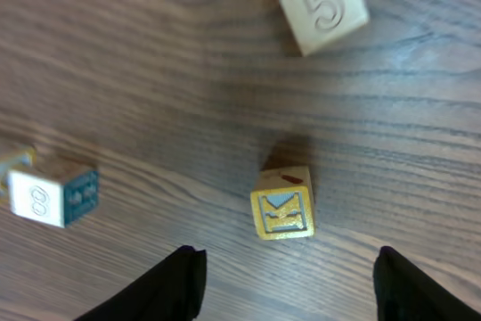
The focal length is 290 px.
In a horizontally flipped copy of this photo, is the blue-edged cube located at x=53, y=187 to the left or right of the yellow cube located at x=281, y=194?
Right.
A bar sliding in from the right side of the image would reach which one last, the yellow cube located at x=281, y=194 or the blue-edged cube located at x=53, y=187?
The blue-edged cube.
